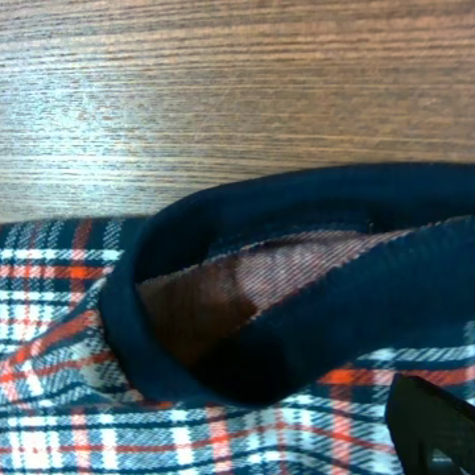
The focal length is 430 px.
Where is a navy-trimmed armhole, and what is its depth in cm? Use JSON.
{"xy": [469, 268], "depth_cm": 10.9}
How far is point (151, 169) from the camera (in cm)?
15.0
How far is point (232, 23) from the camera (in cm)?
13.4
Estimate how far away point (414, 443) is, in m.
0.09
